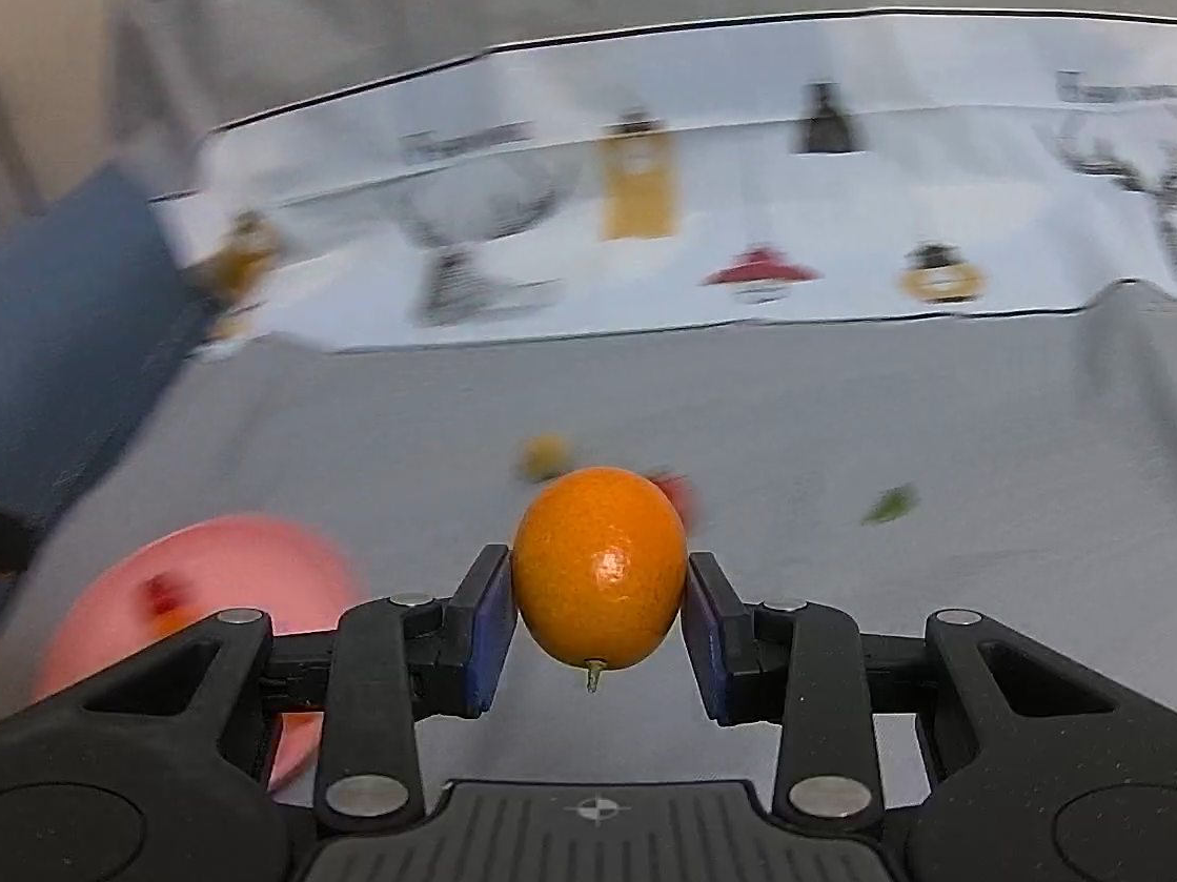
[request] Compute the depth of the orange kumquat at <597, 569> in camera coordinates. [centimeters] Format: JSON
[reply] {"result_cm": 13}
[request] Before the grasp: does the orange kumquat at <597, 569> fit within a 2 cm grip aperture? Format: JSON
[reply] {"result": false}
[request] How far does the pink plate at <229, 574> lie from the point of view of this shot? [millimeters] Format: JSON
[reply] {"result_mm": 412}
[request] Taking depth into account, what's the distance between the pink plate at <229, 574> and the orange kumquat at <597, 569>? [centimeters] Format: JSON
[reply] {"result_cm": 36}
